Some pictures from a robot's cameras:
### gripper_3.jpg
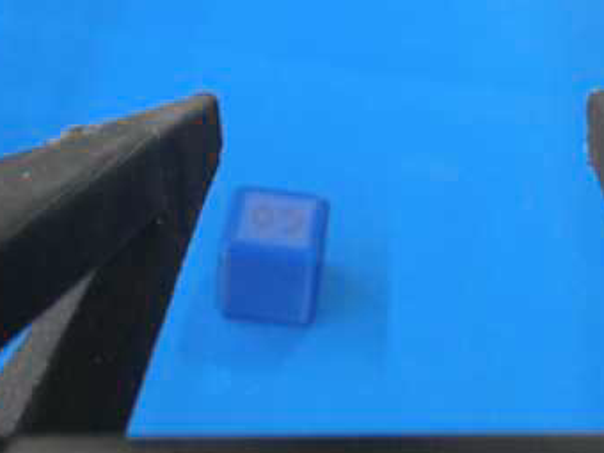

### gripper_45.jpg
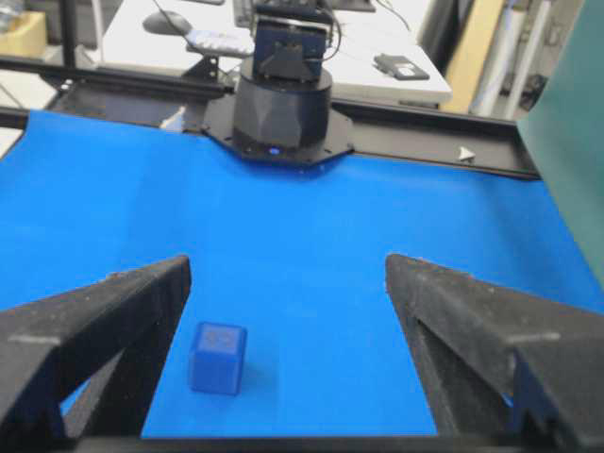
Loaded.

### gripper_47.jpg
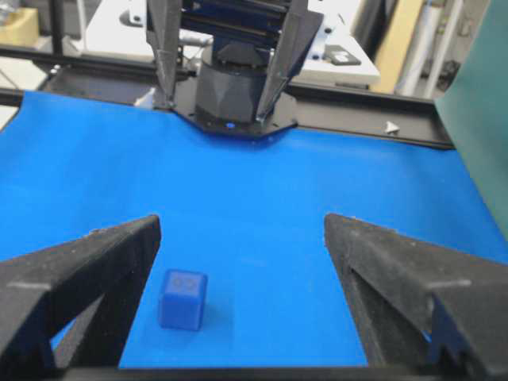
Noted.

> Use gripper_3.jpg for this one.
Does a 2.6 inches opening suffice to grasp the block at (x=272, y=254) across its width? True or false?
True.
